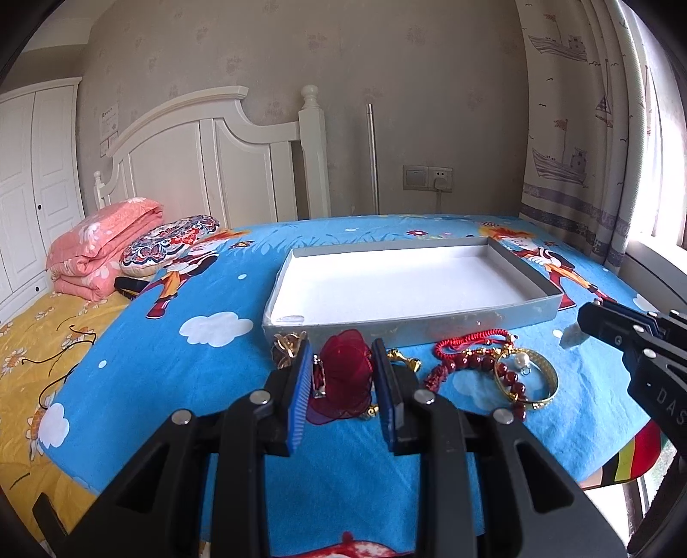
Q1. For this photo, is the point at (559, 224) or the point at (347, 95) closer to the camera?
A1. The point at (559, 224)

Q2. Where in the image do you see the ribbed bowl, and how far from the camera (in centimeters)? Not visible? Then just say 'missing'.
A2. missing

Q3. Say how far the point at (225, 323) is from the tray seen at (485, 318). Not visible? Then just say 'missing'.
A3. 25.8 cm

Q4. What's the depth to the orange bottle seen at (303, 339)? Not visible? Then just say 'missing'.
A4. missing

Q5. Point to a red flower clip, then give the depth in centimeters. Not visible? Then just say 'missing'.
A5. (346, 371), 10.4 cm

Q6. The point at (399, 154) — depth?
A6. 83.0 cm

